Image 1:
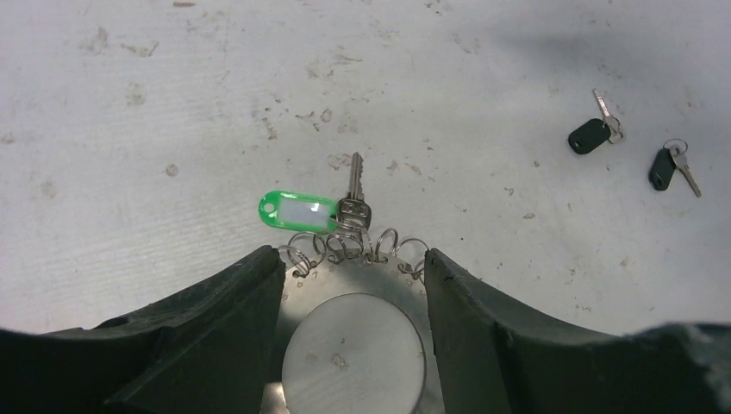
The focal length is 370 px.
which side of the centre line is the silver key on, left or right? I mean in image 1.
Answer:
right
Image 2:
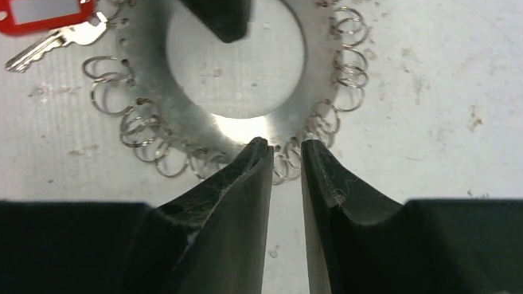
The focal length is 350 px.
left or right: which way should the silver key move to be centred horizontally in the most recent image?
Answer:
right
